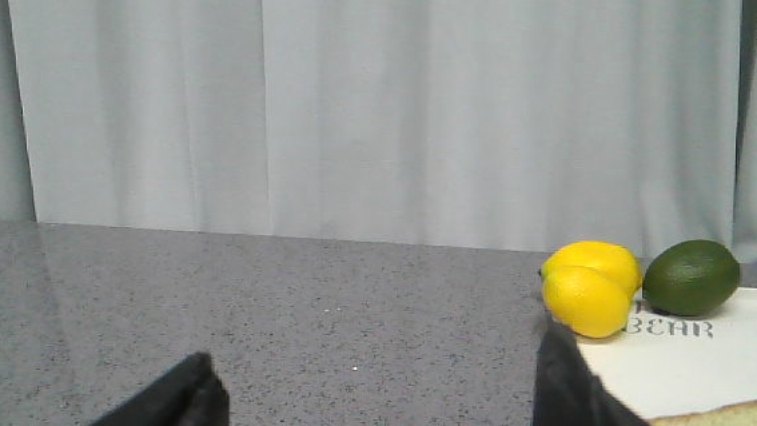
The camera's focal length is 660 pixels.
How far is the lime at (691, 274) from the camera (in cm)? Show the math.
True size ≈ 7.0 cm
Opposite edges: (691, 241), (691, 318)
Apparent size = 318 − 241 = 77 px
Distance = focal length × true size / apparent size = 660 × 7.0 / 77 = 60.0 cm
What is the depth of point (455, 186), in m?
0.73
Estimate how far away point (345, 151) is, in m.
0.72
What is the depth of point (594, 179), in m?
0.71
